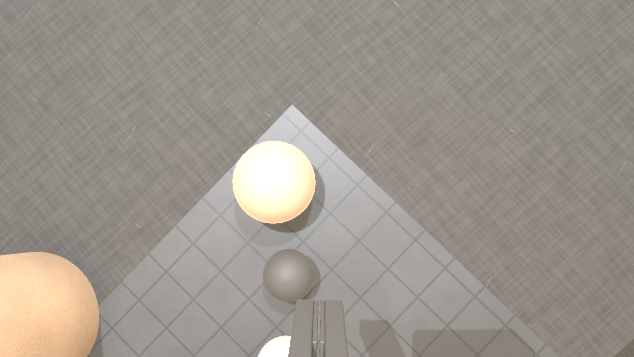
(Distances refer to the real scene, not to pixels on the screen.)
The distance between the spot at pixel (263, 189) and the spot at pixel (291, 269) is 0.07 m.
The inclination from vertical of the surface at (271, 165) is 69°.
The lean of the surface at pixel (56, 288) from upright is 3°.
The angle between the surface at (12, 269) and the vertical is 3°.
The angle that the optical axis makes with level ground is 86°.
